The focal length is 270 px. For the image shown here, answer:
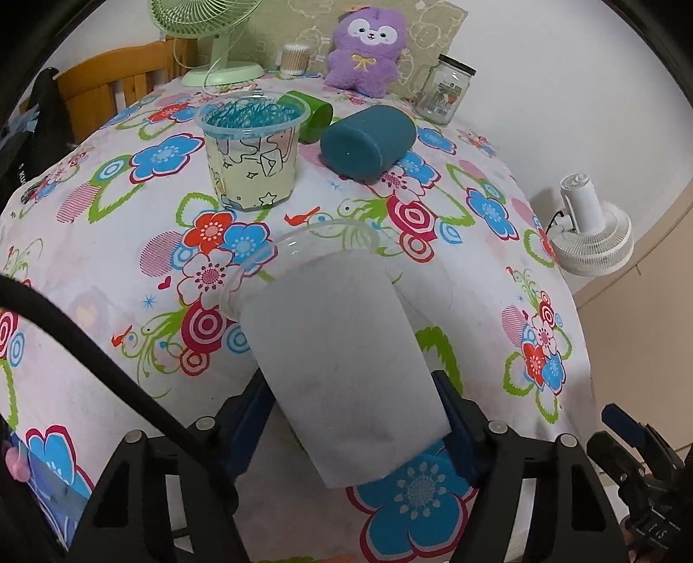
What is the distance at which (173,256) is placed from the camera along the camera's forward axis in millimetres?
145

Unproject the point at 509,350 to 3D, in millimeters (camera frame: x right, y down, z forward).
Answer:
(125, 37, 178)

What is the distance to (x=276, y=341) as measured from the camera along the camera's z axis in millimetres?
89

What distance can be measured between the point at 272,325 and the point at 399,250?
0.131 meters

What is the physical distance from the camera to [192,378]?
11.6 cm

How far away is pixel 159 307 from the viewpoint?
127 mm

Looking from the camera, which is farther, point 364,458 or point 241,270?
point 241,270

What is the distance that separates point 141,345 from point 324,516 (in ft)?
0.435

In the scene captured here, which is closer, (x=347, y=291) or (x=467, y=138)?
(x=347, y=291)

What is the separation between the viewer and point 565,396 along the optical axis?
0.173 m

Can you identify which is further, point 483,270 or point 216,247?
point 483,270

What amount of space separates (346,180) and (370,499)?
241 mm

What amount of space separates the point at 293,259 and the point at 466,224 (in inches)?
7.04

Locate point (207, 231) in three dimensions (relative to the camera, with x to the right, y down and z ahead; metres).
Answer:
(-0.098, -0.049, 0.161)

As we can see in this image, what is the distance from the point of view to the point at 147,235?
147 millimetres

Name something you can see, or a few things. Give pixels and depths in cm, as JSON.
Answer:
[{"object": "floral table", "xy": [477, 269], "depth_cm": 21.1}, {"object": "printed cup", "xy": [250, 160], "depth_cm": 13.7}, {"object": "frosted plastic cup", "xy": [342, 360], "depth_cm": 8.5}]

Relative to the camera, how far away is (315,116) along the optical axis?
217 mm

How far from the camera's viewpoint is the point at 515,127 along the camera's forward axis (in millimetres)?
472
